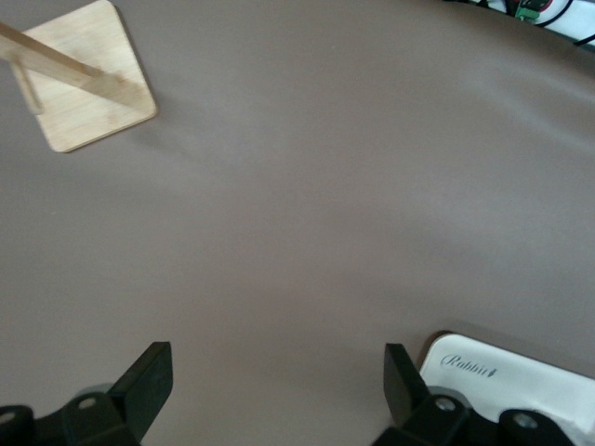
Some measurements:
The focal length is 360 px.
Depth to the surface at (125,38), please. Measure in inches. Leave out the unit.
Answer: 19.1
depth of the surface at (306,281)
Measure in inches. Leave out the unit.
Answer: 21.3
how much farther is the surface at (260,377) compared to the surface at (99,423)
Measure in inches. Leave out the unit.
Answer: 18.4
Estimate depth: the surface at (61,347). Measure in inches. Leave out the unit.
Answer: 22.0
